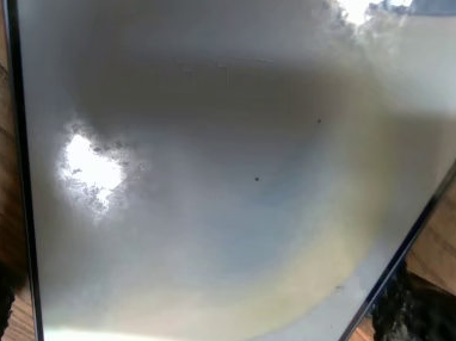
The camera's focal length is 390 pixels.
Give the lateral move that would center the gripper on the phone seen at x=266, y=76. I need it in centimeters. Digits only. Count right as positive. 1.2
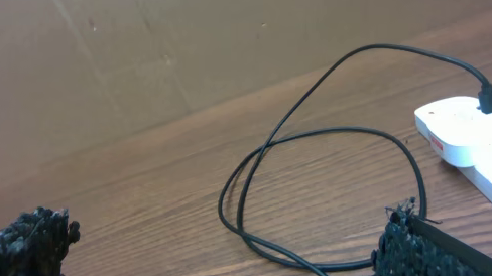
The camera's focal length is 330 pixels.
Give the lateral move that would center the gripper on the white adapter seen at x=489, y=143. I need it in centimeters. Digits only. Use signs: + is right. 20.5
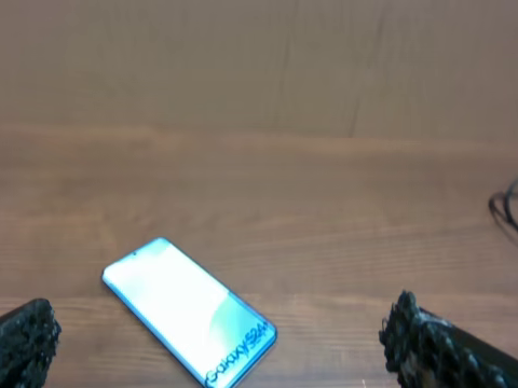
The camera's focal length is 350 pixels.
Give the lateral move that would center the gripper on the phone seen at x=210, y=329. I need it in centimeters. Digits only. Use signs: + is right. -1.3
